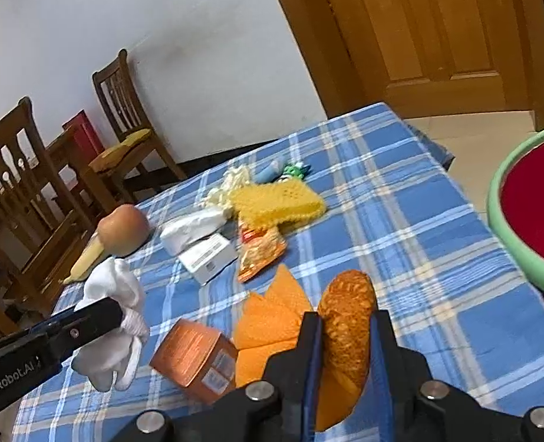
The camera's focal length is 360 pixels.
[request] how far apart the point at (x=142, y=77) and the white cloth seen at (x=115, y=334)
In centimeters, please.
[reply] roughly 199.2 cm
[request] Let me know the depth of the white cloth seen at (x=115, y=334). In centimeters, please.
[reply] roughly 19.4 cm
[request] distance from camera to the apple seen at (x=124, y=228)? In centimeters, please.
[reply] roughly 45.8 cm
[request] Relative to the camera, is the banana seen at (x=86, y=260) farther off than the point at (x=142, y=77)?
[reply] no
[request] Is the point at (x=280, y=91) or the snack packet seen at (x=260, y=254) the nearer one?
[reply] the snack packet seen at (x=260, y=254)
